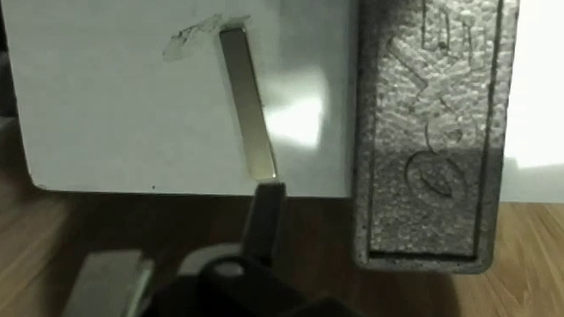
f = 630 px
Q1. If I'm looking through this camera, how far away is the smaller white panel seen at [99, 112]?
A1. 10.1 in

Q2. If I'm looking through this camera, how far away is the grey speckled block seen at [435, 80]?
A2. 7.3 in

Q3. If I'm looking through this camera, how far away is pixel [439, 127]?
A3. 7.4 in

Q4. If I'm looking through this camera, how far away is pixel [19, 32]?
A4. 10.2 in

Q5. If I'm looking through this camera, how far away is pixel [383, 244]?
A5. 8.0 in

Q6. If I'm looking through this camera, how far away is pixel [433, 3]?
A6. 7.1 in

